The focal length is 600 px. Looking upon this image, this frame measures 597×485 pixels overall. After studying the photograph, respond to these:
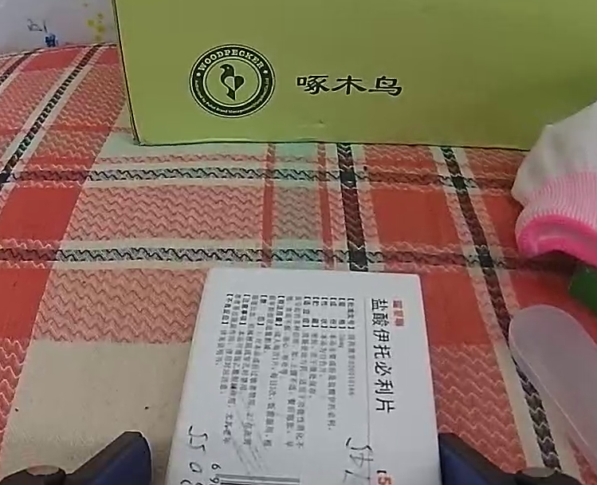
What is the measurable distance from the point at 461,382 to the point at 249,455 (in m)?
0.076

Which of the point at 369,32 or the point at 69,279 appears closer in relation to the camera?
the point at 69,279

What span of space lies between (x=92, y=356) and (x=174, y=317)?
0.030m

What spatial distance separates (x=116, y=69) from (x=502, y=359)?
0.265 m

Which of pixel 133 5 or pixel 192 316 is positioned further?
pixel 133 5

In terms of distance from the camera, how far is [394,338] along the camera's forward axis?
15.4cm

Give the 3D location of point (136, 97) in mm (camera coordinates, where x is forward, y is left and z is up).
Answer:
(248, 70, 64)

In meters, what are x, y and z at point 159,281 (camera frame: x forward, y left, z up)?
(0.201, 0.048, -0.013)

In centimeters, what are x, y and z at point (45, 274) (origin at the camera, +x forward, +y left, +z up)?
(20.2, 9.2, -1.0)

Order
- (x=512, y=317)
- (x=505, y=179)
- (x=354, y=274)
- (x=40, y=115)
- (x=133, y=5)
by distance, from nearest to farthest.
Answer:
(x=354, y=274) < (x=512, y=317) < (x=133, y=5) < (x=505, y=179) < (x=40, y=115)

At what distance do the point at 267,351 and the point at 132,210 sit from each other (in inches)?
4.24

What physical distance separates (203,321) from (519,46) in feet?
0.588

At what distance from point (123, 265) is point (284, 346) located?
0.084 m

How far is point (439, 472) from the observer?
0.127m

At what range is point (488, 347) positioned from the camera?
185 mm

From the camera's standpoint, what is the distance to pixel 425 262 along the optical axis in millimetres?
213

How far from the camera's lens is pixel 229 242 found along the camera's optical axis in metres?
0.217

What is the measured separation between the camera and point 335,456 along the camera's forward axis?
0.128 meters

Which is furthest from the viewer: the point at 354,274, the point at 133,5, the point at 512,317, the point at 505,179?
the point at 505,179

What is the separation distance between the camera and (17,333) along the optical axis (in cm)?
18.1

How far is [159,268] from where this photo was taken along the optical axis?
20.6 centimetres

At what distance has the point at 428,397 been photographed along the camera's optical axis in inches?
5.57

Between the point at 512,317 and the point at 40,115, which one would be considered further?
the point at 40,115
